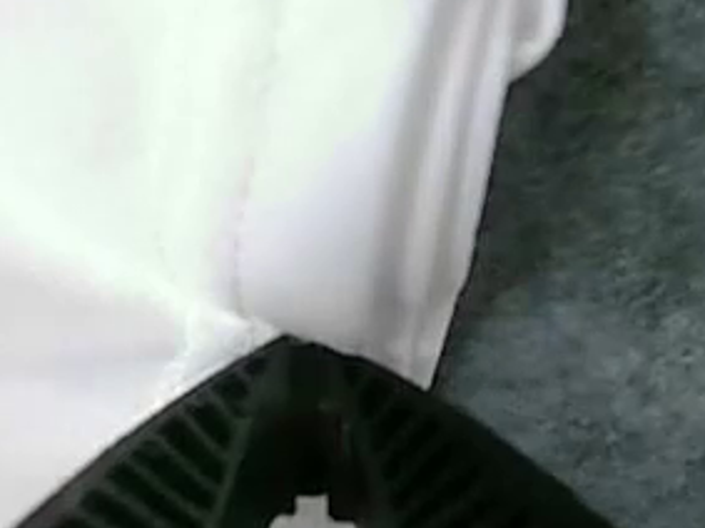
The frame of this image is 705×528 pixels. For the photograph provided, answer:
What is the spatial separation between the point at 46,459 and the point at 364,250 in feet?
0.166

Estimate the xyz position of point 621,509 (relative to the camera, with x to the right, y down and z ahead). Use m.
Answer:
(0.033, 0.030, 0.140)

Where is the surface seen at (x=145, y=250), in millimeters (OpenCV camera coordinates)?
(-23, -2, 128)

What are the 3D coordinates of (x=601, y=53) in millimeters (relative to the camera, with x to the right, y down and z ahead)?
(25, -21, 114)

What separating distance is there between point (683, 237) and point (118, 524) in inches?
2.59

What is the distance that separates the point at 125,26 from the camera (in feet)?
0.385

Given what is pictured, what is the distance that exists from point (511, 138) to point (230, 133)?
3.0cm

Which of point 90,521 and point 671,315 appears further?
point 671,315

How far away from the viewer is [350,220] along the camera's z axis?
0.119m

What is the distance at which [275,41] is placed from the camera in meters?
0.115

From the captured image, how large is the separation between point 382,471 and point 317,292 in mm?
25

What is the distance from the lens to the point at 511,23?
0.111 metres

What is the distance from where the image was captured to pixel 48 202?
0.128 metres

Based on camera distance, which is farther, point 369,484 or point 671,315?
point 671,315

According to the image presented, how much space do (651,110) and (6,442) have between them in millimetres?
86

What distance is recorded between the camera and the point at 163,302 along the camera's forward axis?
0.131 m

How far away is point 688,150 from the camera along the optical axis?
11.7 cm

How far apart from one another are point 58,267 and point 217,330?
0.064 feet

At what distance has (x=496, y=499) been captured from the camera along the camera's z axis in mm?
102

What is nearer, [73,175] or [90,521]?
[90,521]

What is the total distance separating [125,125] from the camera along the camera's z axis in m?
0.122
